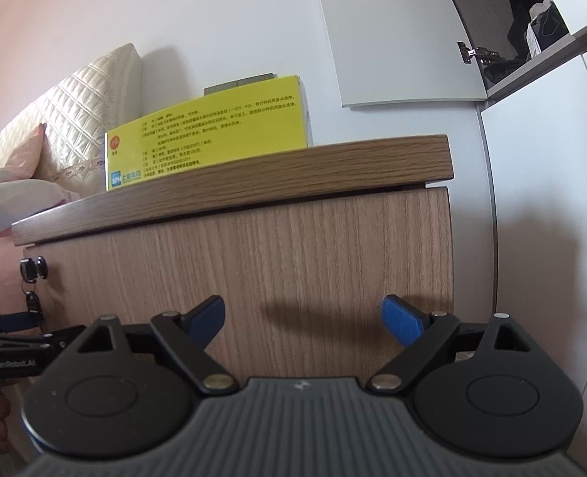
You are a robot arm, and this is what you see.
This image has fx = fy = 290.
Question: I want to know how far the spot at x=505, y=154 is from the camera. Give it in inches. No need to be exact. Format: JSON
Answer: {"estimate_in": 18}

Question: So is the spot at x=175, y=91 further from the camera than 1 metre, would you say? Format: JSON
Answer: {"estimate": false}

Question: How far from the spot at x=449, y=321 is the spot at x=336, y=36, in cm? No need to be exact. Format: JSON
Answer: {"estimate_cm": 67}

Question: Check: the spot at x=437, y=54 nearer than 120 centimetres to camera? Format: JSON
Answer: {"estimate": true}

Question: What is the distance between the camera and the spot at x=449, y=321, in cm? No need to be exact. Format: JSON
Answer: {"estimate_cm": 8}

